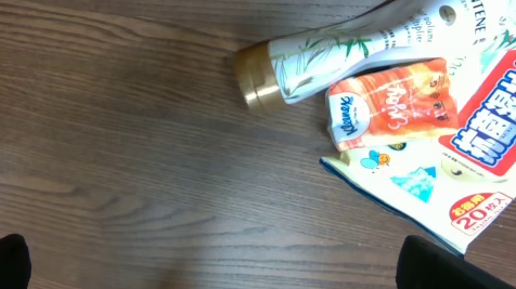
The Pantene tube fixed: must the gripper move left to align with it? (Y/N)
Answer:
N.
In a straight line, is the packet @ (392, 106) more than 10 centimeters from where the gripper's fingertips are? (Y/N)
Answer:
Y.
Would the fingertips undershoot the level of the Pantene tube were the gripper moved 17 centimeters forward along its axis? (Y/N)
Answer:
N.
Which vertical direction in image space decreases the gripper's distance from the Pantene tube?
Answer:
up
